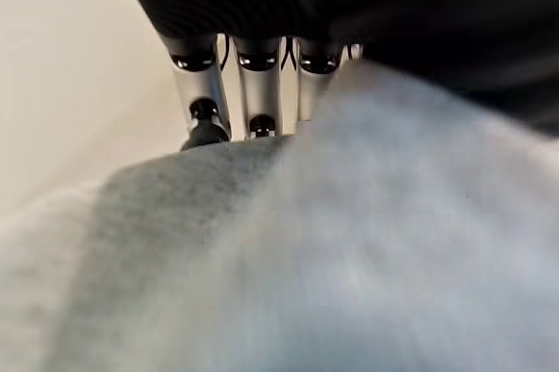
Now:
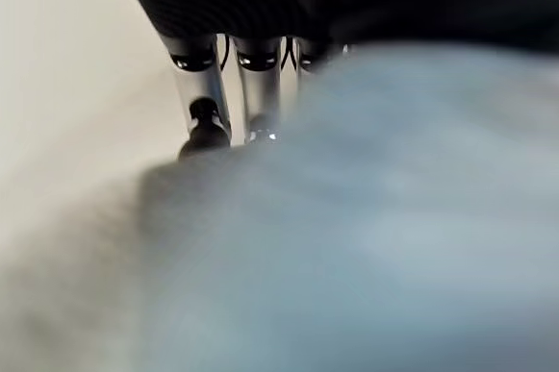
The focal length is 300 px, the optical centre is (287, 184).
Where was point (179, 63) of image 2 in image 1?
on the gripper
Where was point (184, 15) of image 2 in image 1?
on the gripper
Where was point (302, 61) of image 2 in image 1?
on the gripper
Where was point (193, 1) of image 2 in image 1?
on the gripper
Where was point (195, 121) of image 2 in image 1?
on the gripper
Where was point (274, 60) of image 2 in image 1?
on the gripper
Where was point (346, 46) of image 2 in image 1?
on the gripper
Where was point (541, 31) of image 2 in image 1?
on the gripper
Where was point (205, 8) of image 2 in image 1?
on the gripper
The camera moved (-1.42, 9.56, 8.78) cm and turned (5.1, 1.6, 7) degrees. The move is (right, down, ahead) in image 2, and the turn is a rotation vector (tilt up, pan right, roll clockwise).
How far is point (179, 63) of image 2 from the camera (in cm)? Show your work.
In image 1: it moves with the camera, so can't triangulate
Depth ≈ 12.6 cm
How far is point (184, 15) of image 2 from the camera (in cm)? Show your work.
In image 1: it moves with the camera, so can't triangulate
Depth ≈ 9.8 cm
